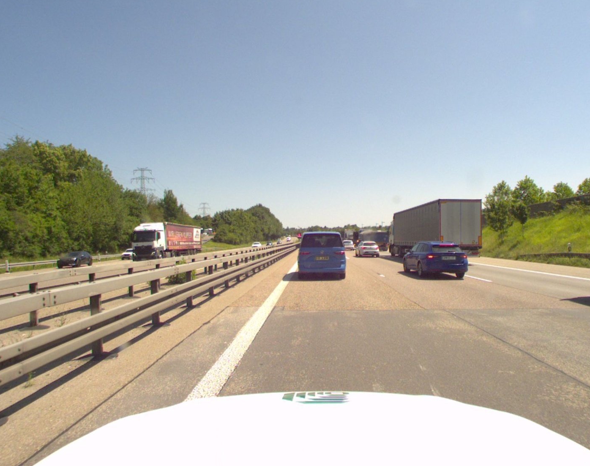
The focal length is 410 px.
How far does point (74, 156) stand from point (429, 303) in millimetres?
74076

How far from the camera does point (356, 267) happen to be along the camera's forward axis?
22555 millimetres

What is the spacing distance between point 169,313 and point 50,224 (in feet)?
163

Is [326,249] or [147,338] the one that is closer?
[147,338]

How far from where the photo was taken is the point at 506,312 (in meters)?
8.26

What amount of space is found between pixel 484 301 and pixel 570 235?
26.8 m

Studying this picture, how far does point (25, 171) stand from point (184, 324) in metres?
56.0

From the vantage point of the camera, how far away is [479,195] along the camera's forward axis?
940 inches

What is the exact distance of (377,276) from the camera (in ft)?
55.5

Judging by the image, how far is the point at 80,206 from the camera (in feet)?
194

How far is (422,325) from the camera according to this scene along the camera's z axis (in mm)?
7025

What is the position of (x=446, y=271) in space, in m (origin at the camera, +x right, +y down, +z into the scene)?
(5.72, 1.41, 15.13)

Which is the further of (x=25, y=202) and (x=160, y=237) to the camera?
(x=25, y=202)

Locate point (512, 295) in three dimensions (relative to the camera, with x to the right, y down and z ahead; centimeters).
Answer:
(586, 166, 1077)

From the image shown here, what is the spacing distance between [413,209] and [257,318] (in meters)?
24.8

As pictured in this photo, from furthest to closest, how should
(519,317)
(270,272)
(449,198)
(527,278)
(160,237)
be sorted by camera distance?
(160,237)
(449,198)
(270,272)
(527,278)
(519,317)

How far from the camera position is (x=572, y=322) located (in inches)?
280

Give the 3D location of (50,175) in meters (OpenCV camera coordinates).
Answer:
(-38.46, -8.92, 66.29)

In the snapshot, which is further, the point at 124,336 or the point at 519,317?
the point at 519,317

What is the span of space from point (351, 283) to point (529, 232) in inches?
1387

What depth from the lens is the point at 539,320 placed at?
7.34 metres

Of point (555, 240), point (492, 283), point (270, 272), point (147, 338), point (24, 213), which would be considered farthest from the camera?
point (24, 213)

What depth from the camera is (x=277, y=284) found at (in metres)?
14.4
